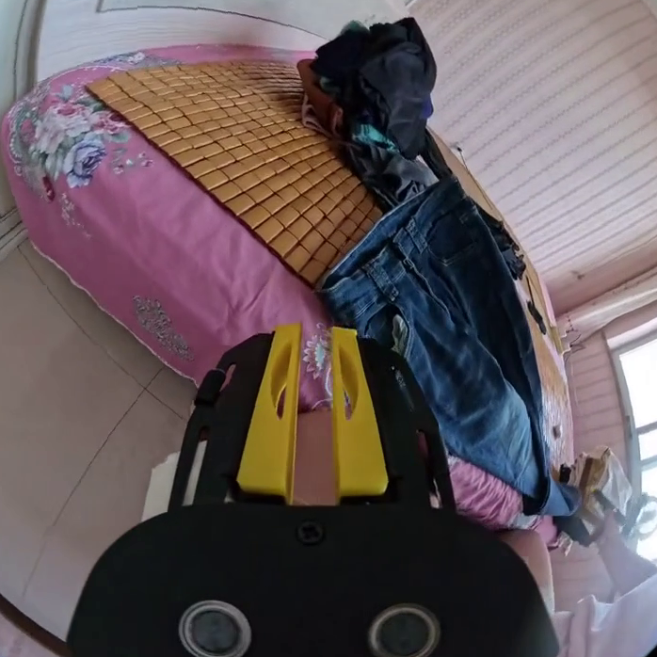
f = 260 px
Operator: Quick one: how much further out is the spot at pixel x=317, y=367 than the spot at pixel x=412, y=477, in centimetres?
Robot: It's 19.4 centimeters deeper.
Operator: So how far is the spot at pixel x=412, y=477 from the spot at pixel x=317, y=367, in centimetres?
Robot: Around 19.7 centimeters.
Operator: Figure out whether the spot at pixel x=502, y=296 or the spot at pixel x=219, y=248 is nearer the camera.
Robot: It's the spot at pixel x=219, y=248.
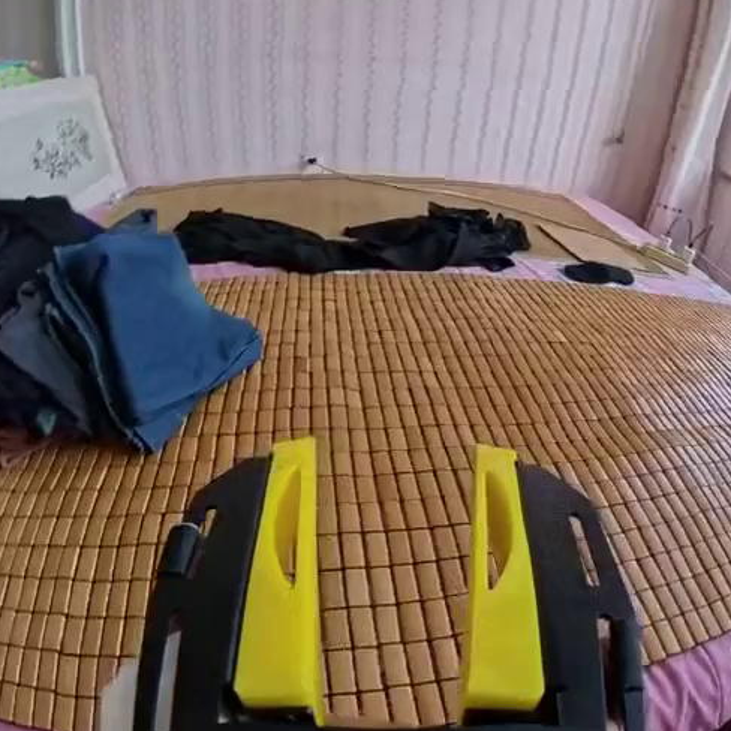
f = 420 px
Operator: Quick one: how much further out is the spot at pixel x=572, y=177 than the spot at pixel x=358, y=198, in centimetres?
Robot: It's 38.8 centimeters deeper.
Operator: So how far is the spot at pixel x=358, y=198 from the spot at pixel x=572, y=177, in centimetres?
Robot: Around 106.7 centimeters.
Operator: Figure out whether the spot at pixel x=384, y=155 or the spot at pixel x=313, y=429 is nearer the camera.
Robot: It's the spot at pixel x=313, y=429.
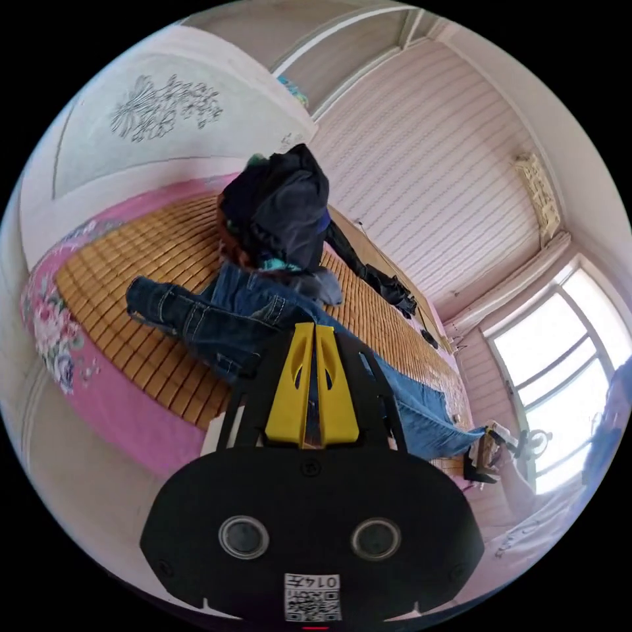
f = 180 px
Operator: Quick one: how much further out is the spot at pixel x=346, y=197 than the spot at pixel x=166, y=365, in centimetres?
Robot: It's 117.2 centimeters deeper.
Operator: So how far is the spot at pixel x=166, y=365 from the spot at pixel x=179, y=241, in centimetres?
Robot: Around 27.4 centimeters.
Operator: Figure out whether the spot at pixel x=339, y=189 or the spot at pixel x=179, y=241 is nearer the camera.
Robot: It's the spot at pixel x=179, y=241.
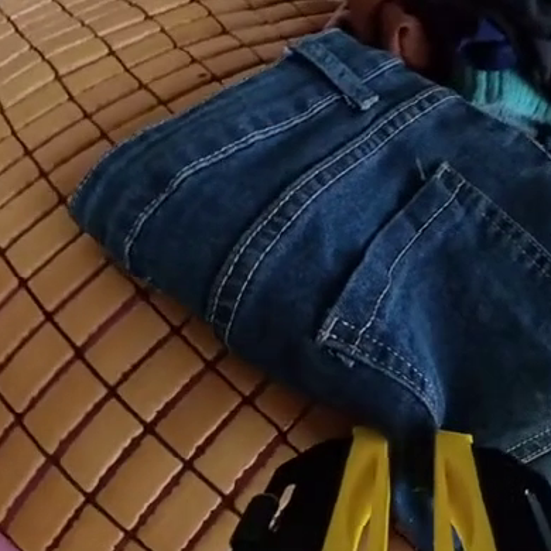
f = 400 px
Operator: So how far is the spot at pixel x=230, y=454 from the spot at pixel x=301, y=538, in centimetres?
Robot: Around 8.3 centimeters.
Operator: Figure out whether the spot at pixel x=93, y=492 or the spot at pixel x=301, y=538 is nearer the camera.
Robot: It's the spot at pixel x=301, y=538.
